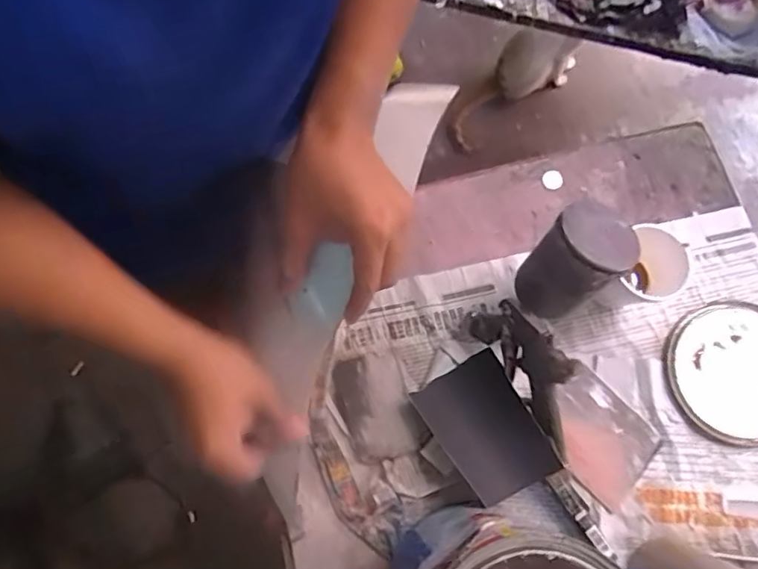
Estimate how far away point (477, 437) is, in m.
0.57
